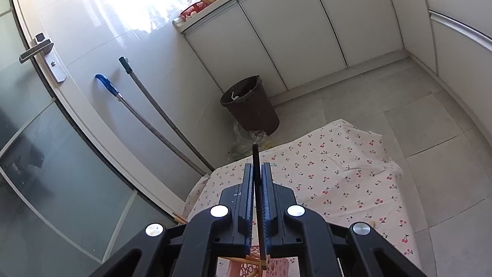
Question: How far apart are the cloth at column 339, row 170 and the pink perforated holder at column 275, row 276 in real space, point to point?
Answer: about 28 centimeters

